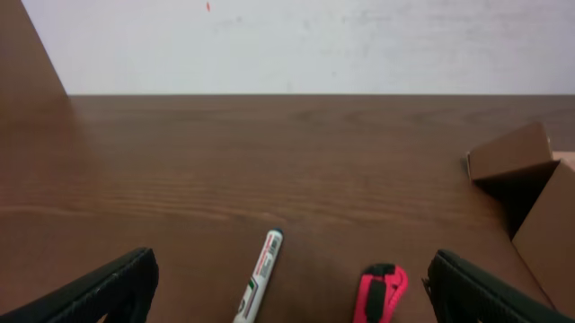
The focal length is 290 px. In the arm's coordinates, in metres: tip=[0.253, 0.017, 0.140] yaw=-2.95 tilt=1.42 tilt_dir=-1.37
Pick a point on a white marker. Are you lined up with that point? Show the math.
White marker: pixel (264, 266)
Where the gripper would land if it went straight down: below the picture
Gap right in the picture ≈ -0.025 m
Gap up in the picture ≈ 0.099 m
Picture right, in the arm's axes = (cos(yaw), sin(yaw)) = (cos(-2.95), sin(-2.95)) = (-0.982, -0.190)
Picture up, in the arm's axes = (-sin(yaw), cos(yaw)) = (0.190, -0.982)
Move = gap right × picture right + gap up × picture up = -0.025 × (-0.982, -0.190) + 0.099 × (0.190, -0.982) = (0.043, -0.092) m
New position = tip + move = (0.253, 0.017) + (0.043, -0.092) = (0.296, -0.075) m
Length of the move = √(0.043² + (-0.092)²) = 0.102 m
Lined up (within 0.02 m)? 0.102 ≥ 0.02, so no
